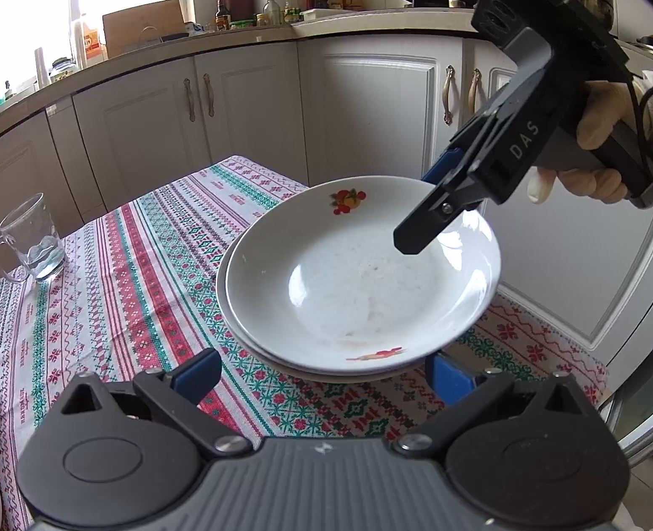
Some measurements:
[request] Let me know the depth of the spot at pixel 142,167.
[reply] approx. 81.4 cm
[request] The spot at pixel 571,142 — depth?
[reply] approx. 12.8 cm
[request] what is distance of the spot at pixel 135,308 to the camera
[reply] approx. 24.7 cm
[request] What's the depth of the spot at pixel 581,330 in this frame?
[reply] approx. 58.1 cm
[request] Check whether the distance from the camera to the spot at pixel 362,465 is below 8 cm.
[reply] yes
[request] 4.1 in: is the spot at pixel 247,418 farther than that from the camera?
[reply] yes
